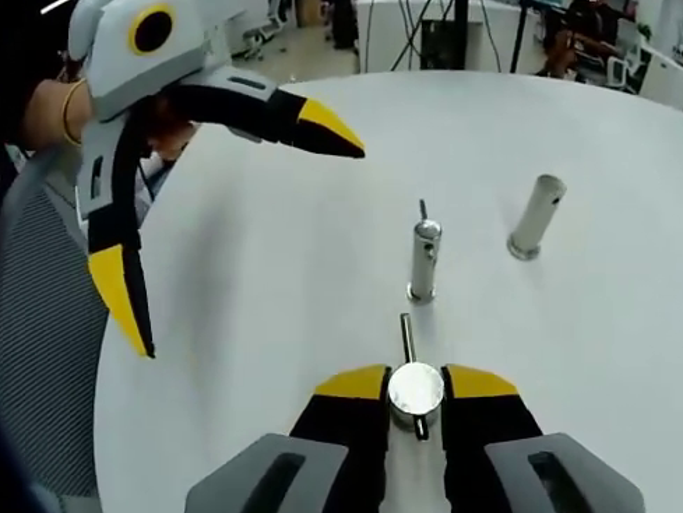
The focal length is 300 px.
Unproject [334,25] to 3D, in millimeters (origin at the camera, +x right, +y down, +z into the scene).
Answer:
(-235, -2701, 2750)

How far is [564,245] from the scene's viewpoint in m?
0.184

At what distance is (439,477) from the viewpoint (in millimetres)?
119

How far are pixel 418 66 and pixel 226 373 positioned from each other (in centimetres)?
201.2

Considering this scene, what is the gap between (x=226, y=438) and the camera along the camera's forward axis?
0.149 meters

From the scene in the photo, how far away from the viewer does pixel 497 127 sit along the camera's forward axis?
0.938 feet

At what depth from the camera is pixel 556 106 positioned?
12.24 inches

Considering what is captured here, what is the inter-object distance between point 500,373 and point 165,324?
0.787 feet

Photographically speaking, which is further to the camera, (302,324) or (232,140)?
(232,140)

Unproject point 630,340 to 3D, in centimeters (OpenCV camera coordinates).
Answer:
(19.6, 6.7, 12.6)

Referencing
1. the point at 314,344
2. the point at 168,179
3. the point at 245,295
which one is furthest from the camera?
the point at 168,179

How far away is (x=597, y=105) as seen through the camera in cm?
31.4

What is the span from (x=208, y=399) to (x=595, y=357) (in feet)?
0.831

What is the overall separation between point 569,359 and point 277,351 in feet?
0.606

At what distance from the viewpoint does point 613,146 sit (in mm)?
246

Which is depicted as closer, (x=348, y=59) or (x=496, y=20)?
(x=496, y=20)

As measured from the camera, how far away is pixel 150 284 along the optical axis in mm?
229
